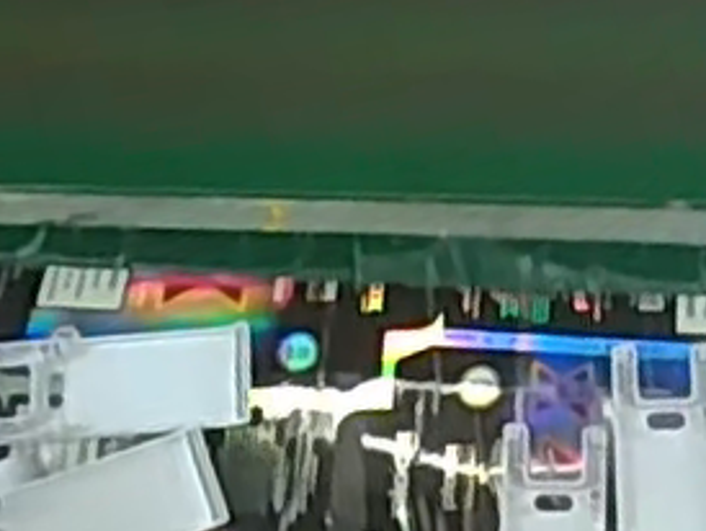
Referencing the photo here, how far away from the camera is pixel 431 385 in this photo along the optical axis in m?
0.56

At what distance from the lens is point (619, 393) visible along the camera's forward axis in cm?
53.8

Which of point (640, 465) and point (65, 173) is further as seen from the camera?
point (65, 173)

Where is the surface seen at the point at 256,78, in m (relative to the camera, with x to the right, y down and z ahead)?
(-0.054, -0.106, 0.818)

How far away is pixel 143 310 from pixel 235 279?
1.49 inches

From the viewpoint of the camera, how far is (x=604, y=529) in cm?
52.5

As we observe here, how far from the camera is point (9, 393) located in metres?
0.57

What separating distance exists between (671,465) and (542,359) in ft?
0.21

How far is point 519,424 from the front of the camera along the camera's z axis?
1.790 feet

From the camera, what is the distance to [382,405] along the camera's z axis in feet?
1.83

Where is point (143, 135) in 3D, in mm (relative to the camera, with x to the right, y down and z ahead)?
(-117, -73, 819)

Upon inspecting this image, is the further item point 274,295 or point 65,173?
point 65,173

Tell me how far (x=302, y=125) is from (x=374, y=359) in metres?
0.28

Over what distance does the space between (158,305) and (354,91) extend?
0.872 feet

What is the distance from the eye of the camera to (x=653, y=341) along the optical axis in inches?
21.35

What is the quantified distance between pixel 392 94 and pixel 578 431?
314 millimetres

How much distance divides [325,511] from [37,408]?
11.8cm

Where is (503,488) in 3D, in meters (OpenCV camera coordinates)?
(0.056, 0.083, 0.541)

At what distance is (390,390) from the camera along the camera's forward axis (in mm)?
559

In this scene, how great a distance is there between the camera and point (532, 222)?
0.58 m
